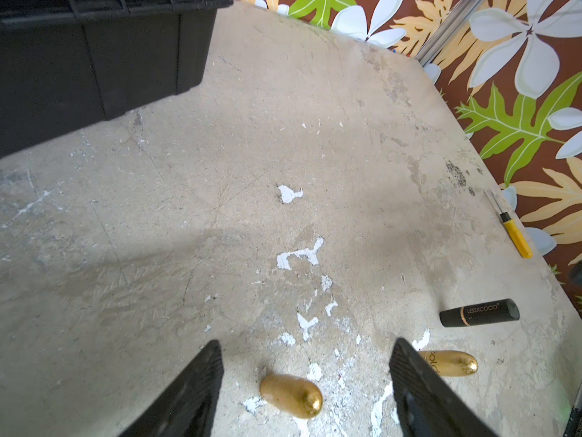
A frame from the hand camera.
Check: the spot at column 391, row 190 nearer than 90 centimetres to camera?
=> yes
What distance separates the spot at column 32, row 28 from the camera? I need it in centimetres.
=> 13.2 centimetres
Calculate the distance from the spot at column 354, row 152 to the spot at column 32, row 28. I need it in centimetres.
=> 31.6 centimetres
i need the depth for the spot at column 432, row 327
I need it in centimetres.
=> 28.1 centimetres
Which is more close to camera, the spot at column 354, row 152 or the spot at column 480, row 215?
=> the spot at column 354, row 152
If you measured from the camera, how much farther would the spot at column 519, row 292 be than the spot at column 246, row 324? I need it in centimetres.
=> 18.3 centimetres
